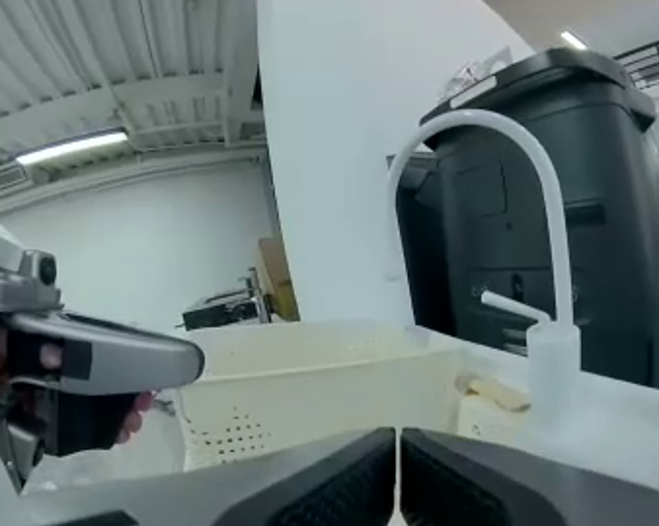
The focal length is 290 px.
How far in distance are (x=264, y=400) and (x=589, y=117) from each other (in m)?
0.682

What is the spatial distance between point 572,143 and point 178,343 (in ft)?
2.140

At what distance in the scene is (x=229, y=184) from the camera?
3.990 metres

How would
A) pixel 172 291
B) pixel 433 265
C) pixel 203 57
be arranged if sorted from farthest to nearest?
pixel 172 291
pixel 203 57
pixel 433 265

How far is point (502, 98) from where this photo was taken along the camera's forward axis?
1.660ft

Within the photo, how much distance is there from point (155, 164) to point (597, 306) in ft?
14.566

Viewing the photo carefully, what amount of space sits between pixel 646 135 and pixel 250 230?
4.028m

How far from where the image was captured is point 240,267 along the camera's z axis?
396.4cm

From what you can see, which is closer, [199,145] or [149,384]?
[149,384]

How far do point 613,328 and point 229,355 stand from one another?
705mm

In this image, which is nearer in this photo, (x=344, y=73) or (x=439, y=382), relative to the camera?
(x=439, y=382)

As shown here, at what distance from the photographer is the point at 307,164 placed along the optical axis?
64.5 centimetres

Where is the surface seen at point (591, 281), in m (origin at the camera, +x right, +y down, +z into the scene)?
(0.487, 0.027, 0.414)

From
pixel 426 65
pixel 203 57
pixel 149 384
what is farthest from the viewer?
pixel 203 57

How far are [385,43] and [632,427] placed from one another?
2.340m

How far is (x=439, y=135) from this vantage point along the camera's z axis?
733 mm

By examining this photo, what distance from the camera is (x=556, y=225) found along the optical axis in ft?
0.694

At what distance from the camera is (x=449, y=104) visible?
59.8cm

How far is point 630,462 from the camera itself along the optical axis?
13.6cm

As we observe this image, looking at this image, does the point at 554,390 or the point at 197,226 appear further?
the point at 197,226

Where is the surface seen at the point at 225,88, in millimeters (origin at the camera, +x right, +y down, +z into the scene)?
(-1036, -1630, 2637)

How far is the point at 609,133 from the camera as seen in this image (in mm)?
363

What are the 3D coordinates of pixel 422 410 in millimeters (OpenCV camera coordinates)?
(110, 186, 329)
